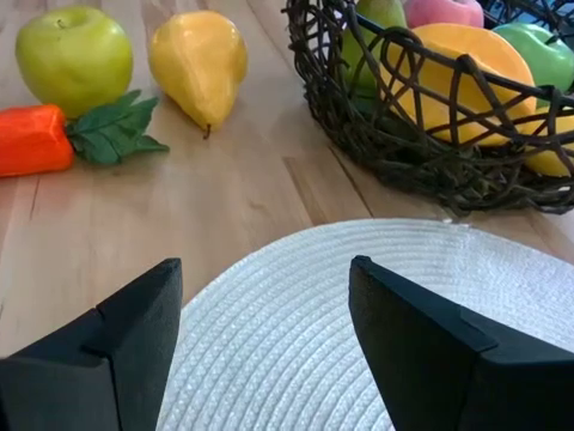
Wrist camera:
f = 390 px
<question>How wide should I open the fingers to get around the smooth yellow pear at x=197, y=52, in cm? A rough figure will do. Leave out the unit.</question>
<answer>7</answer>
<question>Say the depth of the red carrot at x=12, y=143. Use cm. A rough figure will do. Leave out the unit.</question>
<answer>22</answer>
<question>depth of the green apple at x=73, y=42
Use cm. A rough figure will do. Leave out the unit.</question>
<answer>25</answer>
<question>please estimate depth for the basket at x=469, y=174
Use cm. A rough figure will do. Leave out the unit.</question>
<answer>25</answer>
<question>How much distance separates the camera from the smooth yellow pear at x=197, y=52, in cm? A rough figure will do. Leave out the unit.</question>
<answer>28</answer>
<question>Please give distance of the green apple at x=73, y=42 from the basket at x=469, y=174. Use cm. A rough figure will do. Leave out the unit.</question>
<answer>27</answer>
